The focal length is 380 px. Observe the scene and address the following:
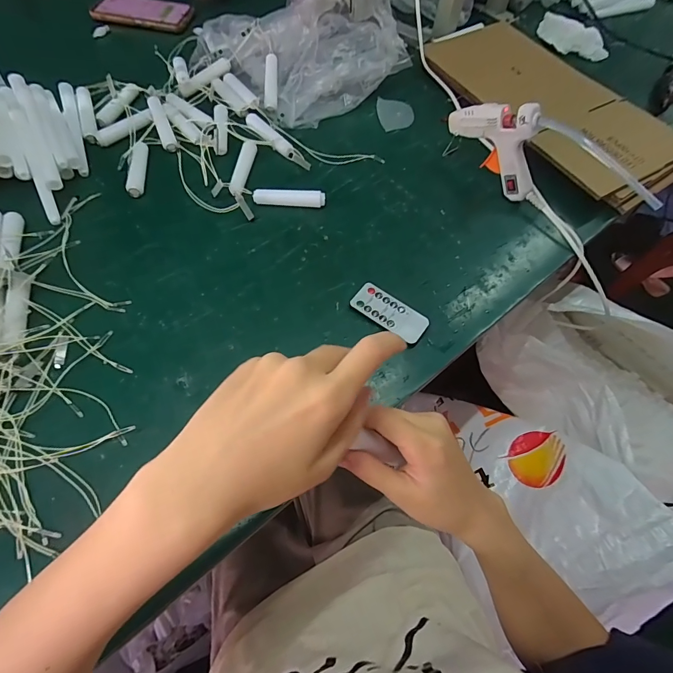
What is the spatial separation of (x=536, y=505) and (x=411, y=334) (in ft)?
1.166

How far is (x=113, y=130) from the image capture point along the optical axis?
534mm

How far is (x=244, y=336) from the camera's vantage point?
0.403 metres

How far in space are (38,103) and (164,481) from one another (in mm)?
591

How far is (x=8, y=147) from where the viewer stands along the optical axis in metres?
0.464

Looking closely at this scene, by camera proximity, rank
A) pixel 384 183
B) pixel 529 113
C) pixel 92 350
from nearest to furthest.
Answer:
pixel 92 350 → pixel 529 113 → pixel 384 183

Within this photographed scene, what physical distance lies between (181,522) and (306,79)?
1.994 feet

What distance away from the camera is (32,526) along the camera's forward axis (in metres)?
0.313

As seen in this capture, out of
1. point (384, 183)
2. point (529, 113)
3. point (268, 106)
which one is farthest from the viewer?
point (268, 106)

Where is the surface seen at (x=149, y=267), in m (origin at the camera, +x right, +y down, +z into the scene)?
(-0.218, -0.080, 0.443)

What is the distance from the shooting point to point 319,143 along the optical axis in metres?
0.548

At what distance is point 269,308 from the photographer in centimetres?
42.0

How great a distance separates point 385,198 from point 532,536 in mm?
504

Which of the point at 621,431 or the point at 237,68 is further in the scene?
the point at 237,68

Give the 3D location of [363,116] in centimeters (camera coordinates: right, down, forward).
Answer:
(4.1, -34.2, 59.0)

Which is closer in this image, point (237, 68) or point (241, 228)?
point (241, 228)

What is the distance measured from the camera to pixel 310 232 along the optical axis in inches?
18.57

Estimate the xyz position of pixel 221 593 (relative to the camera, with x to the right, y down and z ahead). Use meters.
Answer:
(-0.170, 0.379, 0.560)

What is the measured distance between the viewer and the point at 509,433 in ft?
2.078

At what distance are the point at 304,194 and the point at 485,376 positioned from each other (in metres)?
0.491

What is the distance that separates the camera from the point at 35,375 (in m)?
0.370

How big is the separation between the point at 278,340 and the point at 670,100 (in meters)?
0.784

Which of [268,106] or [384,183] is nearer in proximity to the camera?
[384,183]
